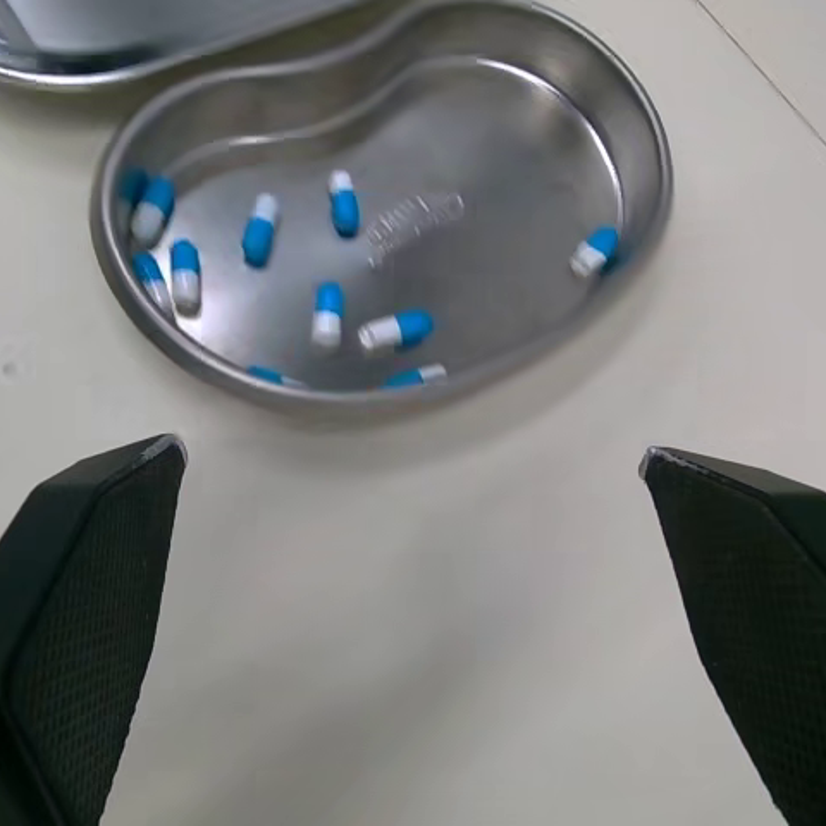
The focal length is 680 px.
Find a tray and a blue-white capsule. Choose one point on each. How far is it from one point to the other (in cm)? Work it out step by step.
Tray: pixel (494, 136), depth: about 23.0 cm
Blue-white capsule: pixel (594, 253), depth: about 21.0 cm
Offset across the image: about 5.3 cm
Depth offset = 23.0 - 21.0 = 2.0 cm
Total distance = sqrt(offset across the image^2 + depth offset^2) = sqrt(5.3^2 + 2.0^2) = 5.7 cm
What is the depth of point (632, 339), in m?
0.21
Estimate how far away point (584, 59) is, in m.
0.23
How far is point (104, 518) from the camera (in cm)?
7.1
